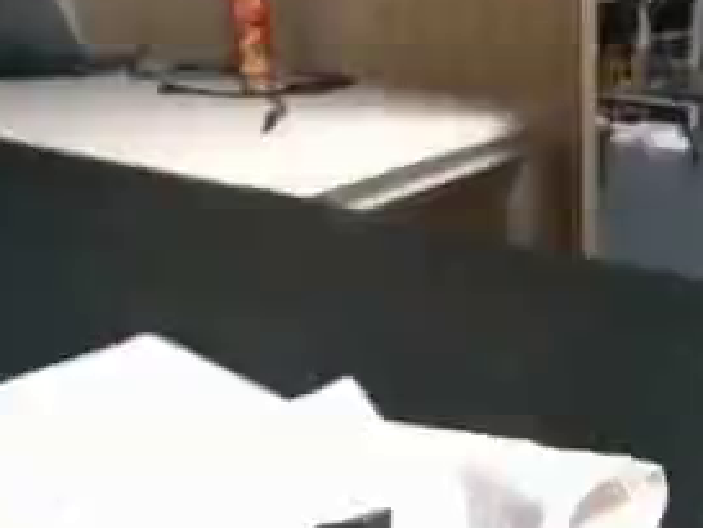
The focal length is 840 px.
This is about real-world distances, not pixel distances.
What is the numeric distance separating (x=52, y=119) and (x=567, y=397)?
41.64 inches

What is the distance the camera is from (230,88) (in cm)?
148.9

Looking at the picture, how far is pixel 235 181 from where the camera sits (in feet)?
2.985

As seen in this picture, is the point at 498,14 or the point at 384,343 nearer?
the point at 384,343

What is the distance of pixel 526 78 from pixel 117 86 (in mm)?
721

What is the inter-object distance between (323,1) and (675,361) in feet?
4.575

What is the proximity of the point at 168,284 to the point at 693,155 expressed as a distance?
4.371 metres

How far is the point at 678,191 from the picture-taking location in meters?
3.803

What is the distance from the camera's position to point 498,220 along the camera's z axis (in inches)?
51.42

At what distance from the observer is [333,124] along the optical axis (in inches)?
46.59

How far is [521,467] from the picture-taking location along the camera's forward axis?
11.48 inches

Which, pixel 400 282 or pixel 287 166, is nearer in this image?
pixel 400 282

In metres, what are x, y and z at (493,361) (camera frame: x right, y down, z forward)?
(0.078, 0.054, 0.455)

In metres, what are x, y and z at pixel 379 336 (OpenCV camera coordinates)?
(0.018, 0.043, 0.498)

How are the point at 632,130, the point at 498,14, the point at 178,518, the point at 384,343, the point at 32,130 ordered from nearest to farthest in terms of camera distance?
the point at 178,518
the point at 384,343
the point at 32,130
the point at 498,14
the point at 632,130

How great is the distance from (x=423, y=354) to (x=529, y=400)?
0.257 feet

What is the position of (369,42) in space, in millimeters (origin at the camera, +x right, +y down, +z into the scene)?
(42, -424, 1673)

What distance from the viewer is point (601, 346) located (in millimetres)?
461

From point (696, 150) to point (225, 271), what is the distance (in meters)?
4.484

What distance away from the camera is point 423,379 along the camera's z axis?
44.2 cm

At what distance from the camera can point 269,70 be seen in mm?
1631

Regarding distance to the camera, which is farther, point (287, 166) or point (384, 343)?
point (287, 166)

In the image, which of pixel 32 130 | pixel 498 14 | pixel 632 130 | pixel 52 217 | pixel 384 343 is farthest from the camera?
pixel 632 130
